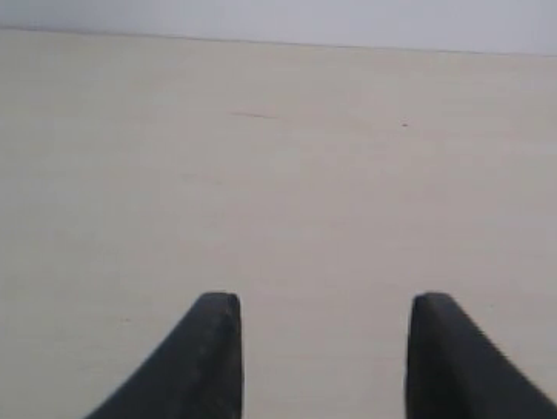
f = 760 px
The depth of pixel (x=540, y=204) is 48.2 cm.
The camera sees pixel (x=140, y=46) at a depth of 67.2 cm.
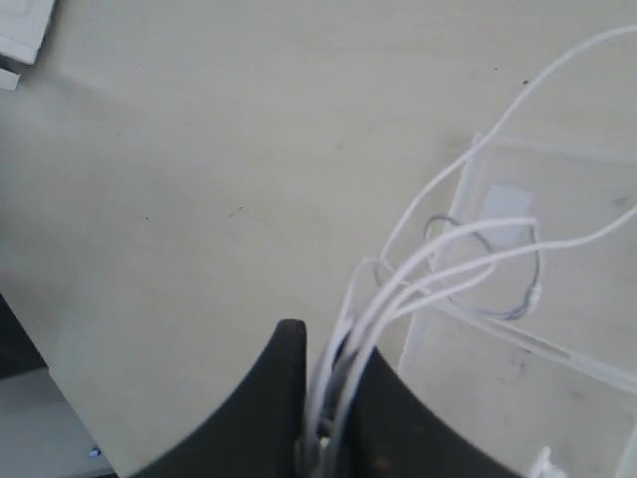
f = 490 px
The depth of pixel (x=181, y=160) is 49.8 cm.
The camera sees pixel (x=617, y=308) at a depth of 22.0 cm.
